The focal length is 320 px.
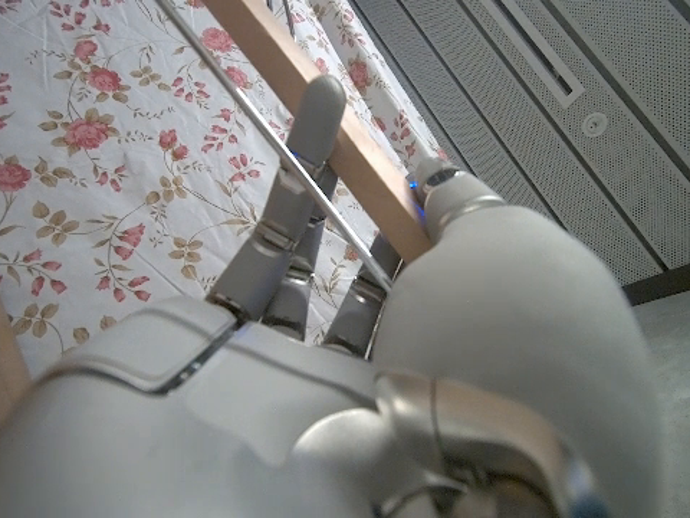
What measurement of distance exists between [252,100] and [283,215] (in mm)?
643

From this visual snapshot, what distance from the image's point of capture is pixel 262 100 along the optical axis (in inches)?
26.49

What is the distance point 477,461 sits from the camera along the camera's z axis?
0.05 metres

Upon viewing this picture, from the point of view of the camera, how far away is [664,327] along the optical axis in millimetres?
939

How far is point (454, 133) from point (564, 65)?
1.652 ft

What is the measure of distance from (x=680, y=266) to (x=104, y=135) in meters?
1.62

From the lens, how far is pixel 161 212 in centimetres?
53.6

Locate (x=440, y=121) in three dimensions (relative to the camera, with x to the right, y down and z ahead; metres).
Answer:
(0.479, -0.628, 1.600)

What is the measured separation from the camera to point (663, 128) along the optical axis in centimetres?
97.0

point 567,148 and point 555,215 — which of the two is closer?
point 567,148

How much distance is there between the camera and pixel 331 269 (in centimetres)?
59.7

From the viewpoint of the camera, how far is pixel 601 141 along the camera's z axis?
110.5 cm

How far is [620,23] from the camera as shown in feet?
3.18

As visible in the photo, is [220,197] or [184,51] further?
[184,51]

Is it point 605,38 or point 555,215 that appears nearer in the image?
point 605,38

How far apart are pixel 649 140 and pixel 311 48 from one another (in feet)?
3.55

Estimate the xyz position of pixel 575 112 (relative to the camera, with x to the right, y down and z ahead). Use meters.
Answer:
(0.825, -0.479, 1.136)

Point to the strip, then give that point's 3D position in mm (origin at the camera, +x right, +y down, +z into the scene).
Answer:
(367, 169), at (9, -31, 120)
